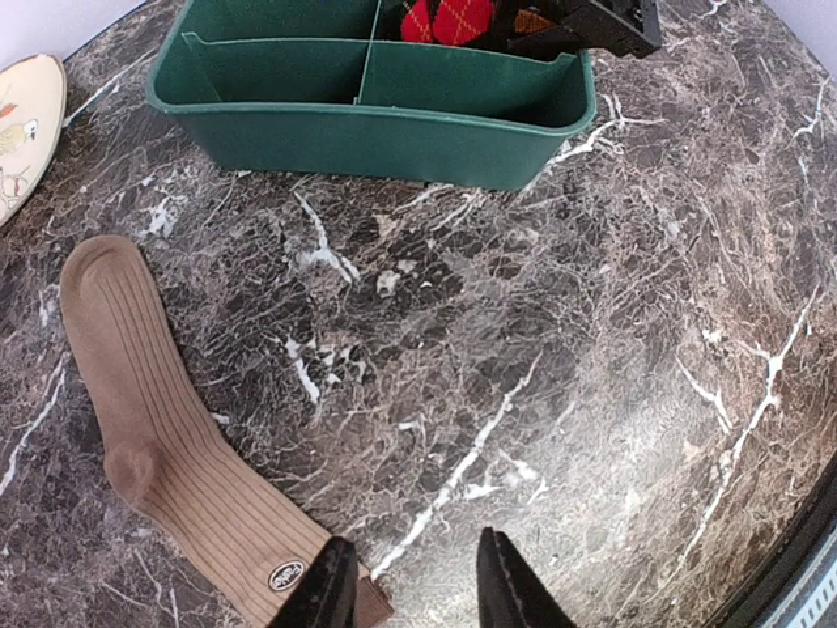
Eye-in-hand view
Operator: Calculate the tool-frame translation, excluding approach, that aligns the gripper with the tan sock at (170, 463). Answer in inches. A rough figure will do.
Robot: left 6 in / down 4 in
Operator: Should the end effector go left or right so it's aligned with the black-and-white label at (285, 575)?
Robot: left
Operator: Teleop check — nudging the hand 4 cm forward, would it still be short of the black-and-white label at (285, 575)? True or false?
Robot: true
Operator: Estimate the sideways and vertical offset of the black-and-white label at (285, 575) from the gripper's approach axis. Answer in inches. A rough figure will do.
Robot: left 3 in / down 6 in
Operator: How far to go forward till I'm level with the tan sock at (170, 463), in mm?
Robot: 115 mm
